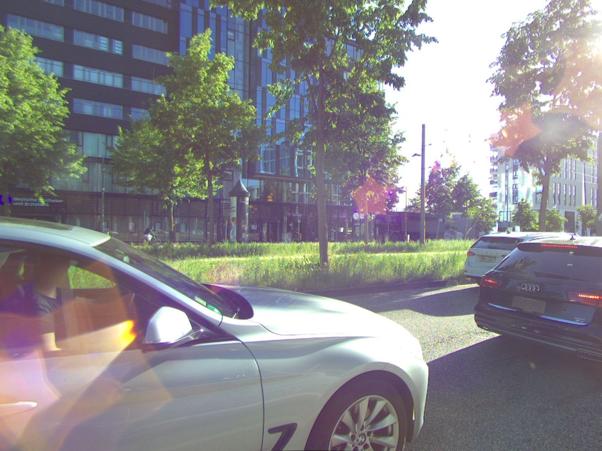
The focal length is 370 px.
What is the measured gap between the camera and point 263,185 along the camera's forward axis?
58170mm

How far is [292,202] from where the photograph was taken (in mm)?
49656

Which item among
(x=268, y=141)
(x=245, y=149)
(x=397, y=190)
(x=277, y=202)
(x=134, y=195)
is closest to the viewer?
(x=268, y=141)

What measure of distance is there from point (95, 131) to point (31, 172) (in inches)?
620

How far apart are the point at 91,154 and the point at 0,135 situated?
25073 mm

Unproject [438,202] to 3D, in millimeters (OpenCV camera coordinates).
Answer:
(16490, -2688, 43793)

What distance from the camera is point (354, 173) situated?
76.8 feet

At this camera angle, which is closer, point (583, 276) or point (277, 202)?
point (583, 276)

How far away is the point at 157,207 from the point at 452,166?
33826mm

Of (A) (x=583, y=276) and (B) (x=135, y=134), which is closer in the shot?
(A) (x=583, y=276)

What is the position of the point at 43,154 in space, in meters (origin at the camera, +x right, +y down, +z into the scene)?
(-16.04, -4.27, 23.91)

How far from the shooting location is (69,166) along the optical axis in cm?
2865

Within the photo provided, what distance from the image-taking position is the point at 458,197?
2755 cm

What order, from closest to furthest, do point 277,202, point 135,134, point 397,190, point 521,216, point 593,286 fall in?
point 593,286, point 135,134, point 397,190, point 277,202, point 521,216

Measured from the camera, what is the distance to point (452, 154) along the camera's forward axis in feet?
142

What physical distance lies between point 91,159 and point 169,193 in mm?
16682

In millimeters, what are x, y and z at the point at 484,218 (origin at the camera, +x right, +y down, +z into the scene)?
(23810, -905, 47070)

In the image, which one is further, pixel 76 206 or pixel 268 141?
pixel 76 206

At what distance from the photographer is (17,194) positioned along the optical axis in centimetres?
3673

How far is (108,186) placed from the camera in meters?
39.8

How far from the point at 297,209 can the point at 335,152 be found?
2988 cm

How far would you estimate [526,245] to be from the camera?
4.64m

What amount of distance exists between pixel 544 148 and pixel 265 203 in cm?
4474
